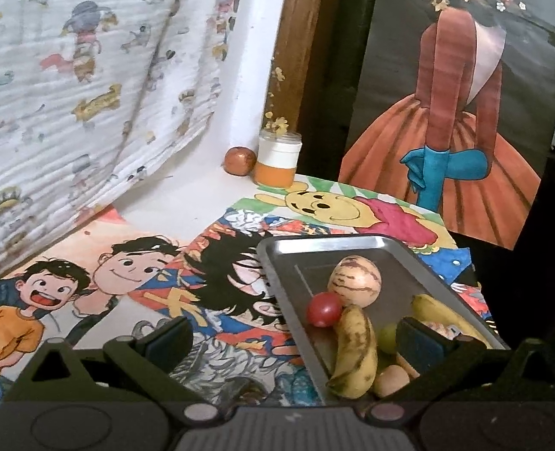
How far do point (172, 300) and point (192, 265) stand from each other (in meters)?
0.066

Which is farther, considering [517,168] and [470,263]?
[517,168]

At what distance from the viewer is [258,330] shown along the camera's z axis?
25.6 centimetres

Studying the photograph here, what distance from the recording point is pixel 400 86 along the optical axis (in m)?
0.740

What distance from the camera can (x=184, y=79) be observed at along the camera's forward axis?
0.416 m

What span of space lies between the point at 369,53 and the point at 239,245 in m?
0.661

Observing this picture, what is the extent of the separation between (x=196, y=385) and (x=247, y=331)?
0.072m

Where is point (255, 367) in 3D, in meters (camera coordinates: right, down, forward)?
(-0.017, 0.104, 0.216)

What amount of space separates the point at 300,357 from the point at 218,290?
10.8 cm

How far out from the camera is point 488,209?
0.770 metres

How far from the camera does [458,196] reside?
2.588 feet

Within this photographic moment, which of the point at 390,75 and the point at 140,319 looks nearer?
the point at 140,319

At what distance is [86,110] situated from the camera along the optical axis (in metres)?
0.269

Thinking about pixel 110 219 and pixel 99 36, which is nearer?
pixel 99 36

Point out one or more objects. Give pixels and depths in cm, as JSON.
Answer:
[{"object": "red tomato", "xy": [324, 309], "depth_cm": 26.3}, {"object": "spotted banana", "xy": [357, 351], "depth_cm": 20.9}, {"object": "metal tray", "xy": [403, 275], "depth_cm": 36.5}, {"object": "white-and-orange jar", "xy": [278, 159], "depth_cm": 58.3}, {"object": "green grape", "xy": [387, 337], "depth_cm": 24.4}, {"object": "small brown fruit", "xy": [240, 161], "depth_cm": 63.2}]

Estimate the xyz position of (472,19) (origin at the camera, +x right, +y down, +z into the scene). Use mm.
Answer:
(511, -564, 601)

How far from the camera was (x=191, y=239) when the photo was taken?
38.0 centimetres

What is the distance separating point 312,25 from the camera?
1.877 ft
